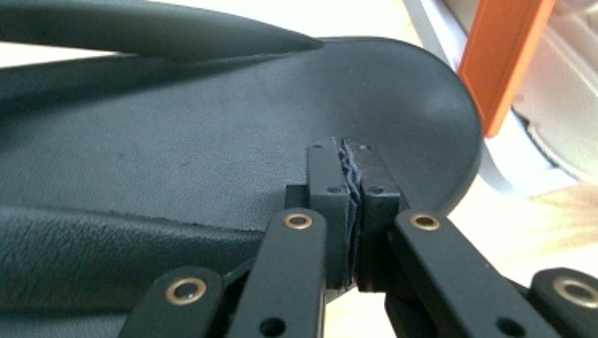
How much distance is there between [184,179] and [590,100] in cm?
17.5

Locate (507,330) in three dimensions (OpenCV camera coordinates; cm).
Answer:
(3.0, 2.3, 5.0)

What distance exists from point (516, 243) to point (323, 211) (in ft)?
0.441

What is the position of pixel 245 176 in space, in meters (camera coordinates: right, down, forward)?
(-0.020, 0.003, 0.128)

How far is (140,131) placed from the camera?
0.127 metres

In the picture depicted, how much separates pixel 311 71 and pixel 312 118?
26 millimetres

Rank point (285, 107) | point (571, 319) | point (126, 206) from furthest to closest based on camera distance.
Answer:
1. point (285, 107)
2. point (126, 206)
3. point (571, 319)

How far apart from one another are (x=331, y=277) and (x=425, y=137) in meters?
0.095

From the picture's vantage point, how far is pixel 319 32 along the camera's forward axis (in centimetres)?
18.0

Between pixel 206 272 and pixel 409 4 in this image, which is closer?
pixel 206 272

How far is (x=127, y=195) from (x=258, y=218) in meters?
0.043

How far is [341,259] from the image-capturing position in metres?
0.082

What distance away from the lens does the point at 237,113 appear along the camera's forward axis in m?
0.144

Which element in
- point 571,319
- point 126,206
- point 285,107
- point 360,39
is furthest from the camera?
point 360,39

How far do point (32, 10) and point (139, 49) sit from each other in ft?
0.109

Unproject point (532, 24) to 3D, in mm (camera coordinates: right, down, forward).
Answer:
(94, -58, 137)

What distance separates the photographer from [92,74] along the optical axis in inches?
5.02

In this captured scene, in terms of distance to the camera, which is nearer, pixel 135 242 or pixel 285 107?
pixel 135 242

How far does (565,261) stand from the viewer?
0.561 feet

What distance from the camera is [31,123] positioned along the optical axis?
11.5 cm

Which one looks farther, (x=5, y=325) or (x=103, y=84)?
(x=103, y=84)

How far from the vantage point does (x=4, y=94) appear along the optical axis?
0.113 meters

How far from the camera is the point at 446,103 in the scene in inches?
6.43
